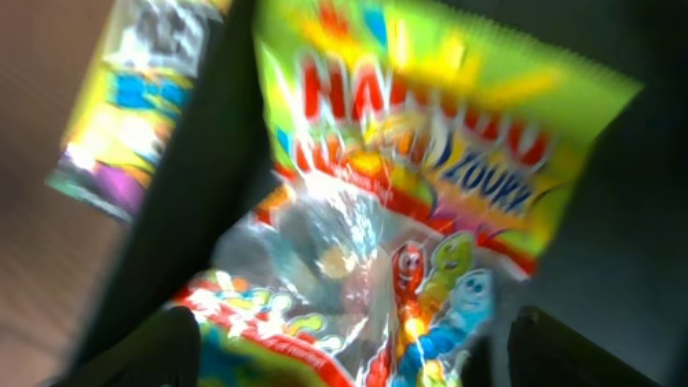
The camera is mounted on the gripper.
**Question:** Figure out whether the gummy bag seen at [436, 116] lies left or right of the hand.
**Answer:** Right!

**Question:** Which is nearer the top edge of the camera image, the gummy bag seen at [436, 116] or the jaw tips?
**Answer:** The gummy bag seen at [436, 116] is nearer the top of the camera image than the jaw tips.

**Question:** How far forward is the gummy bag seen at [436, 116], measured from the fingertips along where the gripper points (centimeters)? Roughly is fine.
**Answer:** It's 8 cm.

